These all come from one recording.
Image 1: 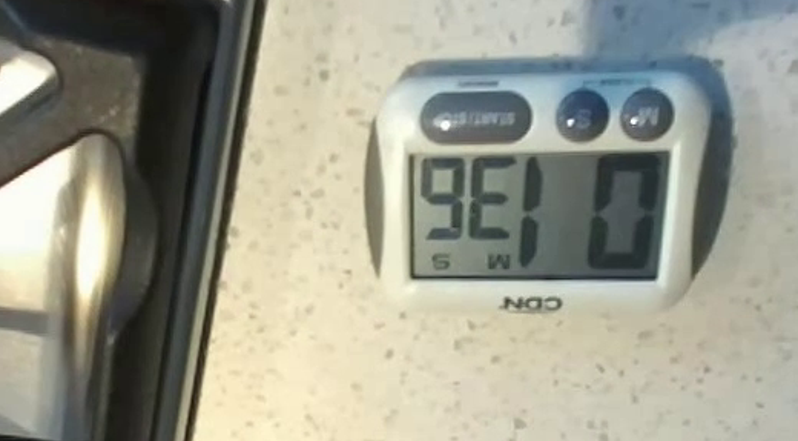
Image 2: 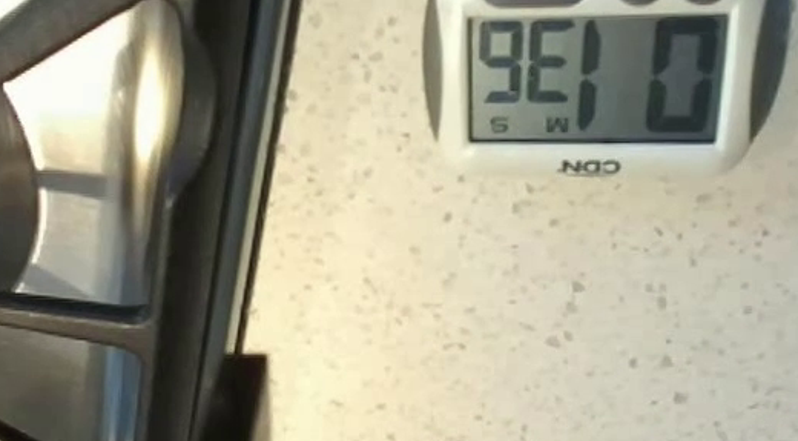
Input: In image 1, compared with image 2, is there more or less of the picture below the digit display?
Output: less
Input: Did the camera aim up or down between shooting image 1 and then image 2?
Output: down
